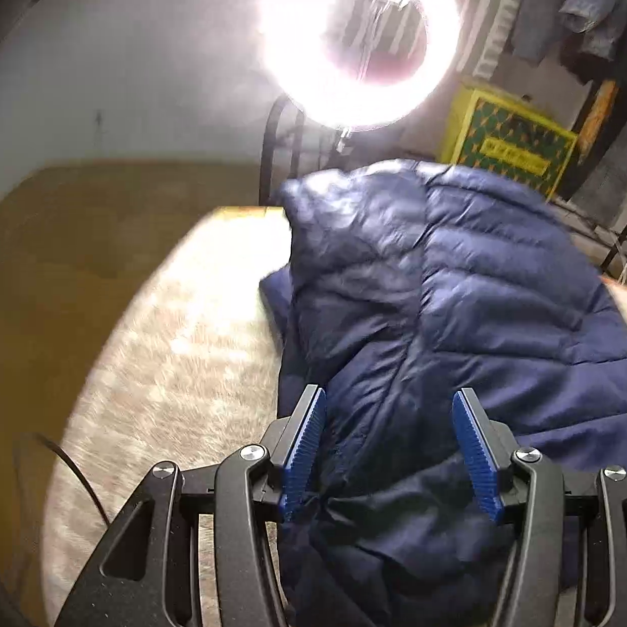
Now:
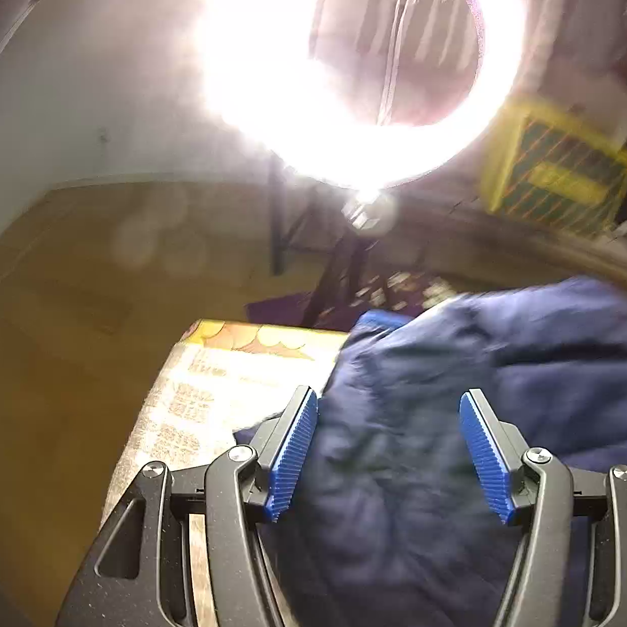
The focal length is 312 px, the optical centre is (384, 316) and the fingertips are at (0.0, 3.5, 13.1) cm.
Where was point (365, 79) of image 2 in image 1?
[347, 58]
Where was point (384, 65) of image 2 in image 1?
[362, 53]
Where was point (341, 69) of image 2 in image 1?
[332, 51]
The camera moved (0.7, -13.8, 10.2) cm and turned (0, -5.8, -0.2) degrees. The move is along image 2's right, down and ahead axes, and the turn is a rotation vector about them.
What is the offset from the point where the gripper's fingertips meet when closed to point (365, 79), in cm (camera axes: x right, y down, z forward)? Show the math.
In image 1: (347, 58)
Lens distortion: too large to triangulate
Estimated depth ≈ 18.9 cm
Right of the camera ≈ -1.5 cm
Down from the camera ≈ -18.3 cm
From the fingertips = (right, down, depth) - fingertips = (-1.5, -18.3, 18.9) - (0.0, 3.5, 13.1) = (-1.5, -21.8, 5.8) cm
Between the fingers? no
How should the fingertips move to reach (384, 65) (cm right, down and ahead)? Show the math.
In image 1: (362, 53)
Lens distortion: too large to triangulate
Estimated depth ≈ 18.7 cm
Right of the camera ≈ 0.0 cm
Down from the camera ≈ -19.8 cm
From the fingertips = (right, down, depth) - fingertips = (0.0, -19.8, 18.7) - (0.0, 3.5, 13.1) = (0.0, -23.3, 5.6) cm
Between the fingers? no
